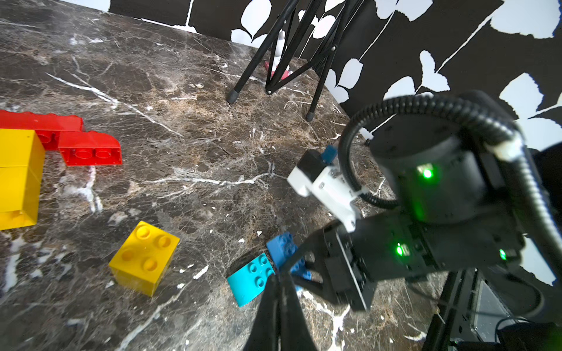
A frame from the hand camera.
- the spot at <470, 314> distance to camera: 398 mm
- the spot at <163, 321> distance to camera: 184 mm
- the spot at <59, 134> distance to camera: 203 mm
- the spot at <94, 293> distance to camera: 171 mm
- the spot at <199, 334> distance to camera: 191 mm
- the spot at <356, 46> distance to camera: 659 mm
